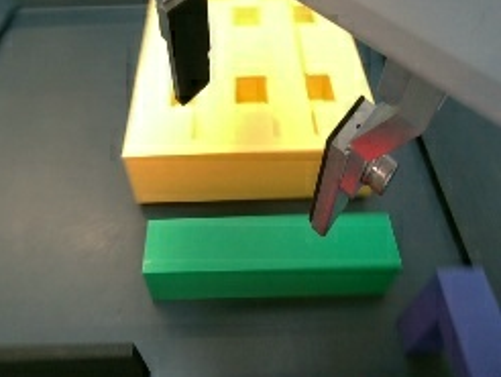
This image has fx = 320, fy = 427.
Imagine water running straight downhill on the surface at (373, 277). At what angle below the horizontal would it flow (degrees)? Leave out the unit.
88
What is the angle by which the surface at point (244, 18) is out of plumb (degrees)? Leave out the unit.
16
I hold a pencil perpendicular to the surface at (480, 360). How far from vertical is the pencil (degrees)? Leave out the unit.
0
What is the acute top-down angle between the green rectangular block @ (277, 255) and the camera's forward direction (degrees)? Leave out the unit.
85
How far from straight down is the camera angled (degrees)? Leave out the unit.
40
